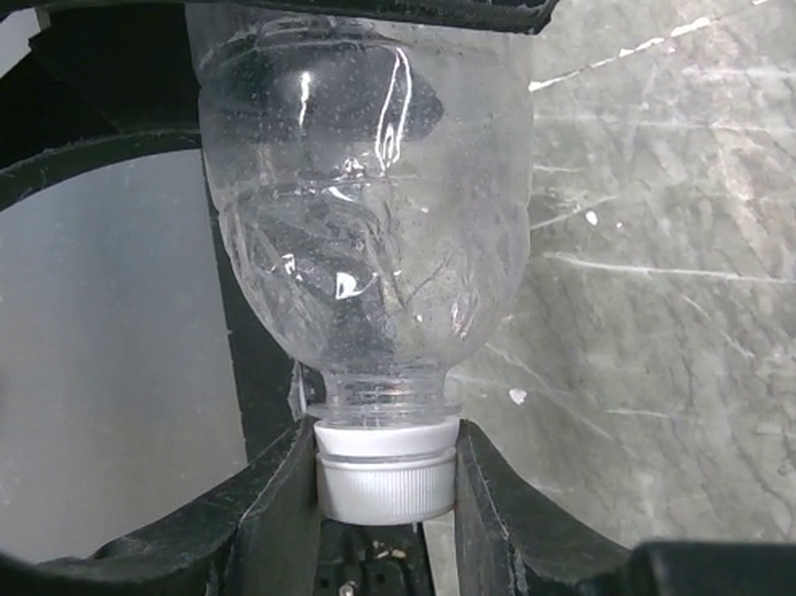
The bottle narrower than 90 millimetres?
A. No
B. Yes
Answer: B
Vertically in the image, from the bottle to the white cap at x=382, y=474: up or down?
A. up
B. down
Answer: B
